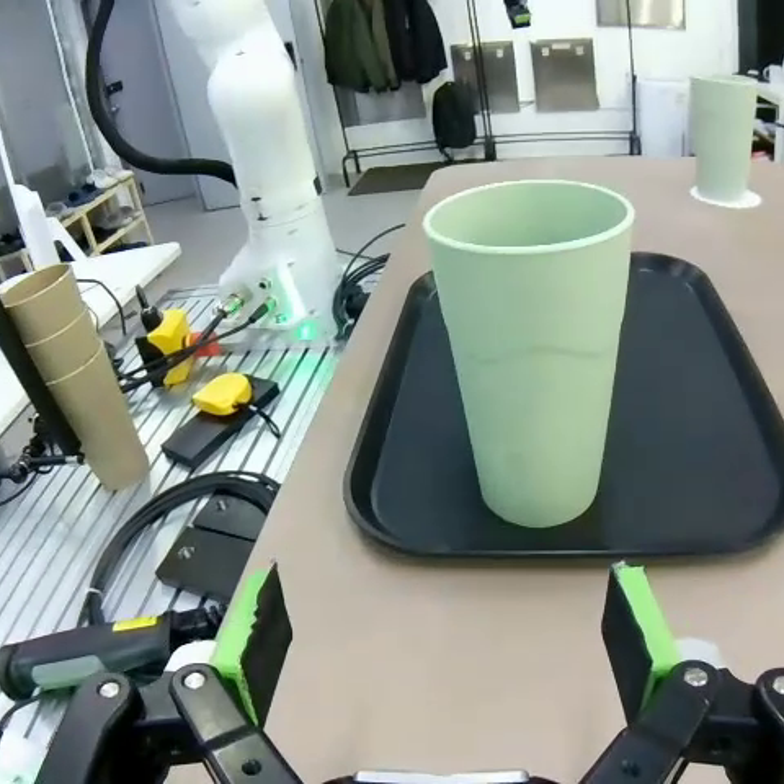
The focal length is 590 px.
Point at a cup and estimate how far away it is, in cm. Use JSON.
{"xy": [530, 351], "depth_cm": 23.0}
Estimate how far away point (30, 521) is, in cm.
57.7
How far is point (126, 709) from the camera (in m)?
0.082
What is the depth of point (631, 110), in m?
3.571
